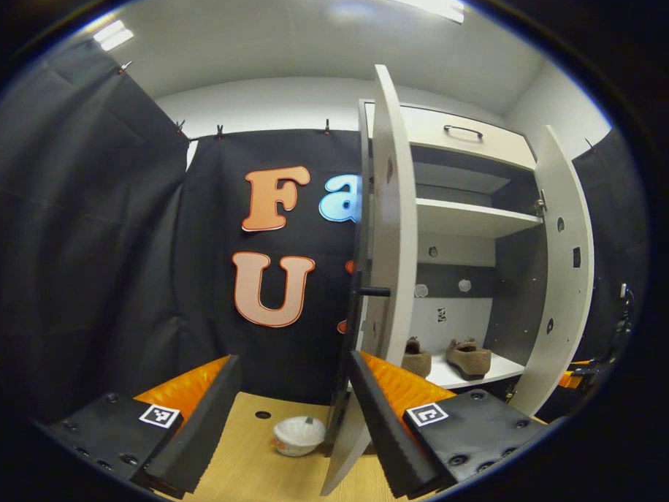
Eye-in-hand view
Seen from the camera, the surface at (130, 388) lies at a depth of 50.0 centimetres.
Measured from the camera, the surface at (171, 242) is 91.1 centimetres away.
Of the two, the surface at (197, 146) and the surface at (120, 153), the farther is the surface at (197, 146).
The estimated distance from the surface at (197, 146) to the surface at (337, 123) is 84.4 centimetres.
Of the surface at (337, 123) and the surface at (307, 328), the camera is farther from the surface at (337, 123).
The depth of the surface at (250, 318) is 89.9 centimetres.
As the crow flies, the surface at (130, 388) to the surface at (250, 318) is 67.4 centimetres.
